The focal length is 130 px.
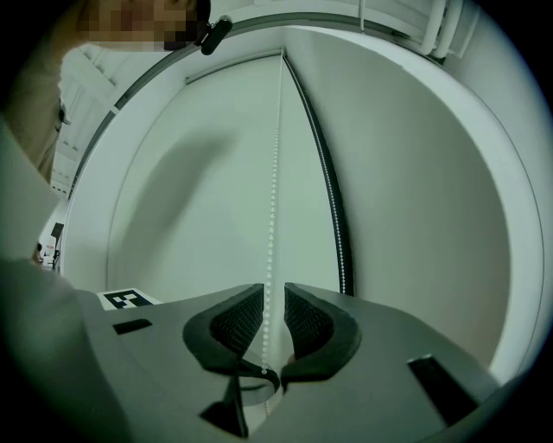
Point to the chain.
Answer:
(275, 174)

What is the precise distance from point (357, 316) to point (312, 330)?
31 millimetres

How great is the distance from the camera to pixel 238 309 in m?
0.067

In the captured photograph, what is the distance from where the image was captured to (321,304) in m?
0.065

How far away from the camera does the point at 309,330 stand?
67mm

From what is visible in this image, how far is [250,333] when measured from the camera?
3.15 inches

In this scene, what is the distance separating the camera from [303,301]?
0.076 metres

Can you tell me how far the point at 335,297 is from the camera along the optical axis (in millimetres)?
73

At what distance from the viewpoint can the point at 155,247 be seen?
192mm

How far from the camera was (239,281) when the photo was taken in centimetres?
17.7

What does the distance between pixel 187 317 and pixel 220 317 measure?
0.016 metres

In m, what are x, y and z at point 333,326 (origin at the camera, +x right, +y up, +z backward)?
(0.026, -0.049, -0.047)

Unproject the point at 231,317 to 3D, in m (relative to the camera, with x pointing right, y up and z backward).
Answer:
(-0.025, -0.055, -0.061)
